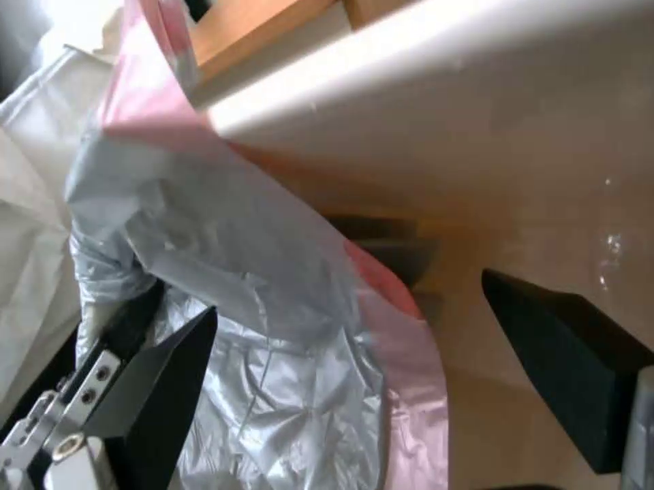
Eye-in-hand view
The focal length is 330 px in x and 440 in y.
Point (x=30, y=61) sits 542 mm from the camera.
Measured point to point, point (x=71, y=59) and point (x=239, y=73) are 371 mm apart.
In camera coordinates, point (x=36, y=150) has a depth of 454 mm.
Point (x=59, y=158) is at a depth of 471 mm.
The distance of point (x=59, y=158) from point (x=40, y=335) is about 188 mm.
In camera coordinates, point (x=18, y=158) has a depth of 392 mm.
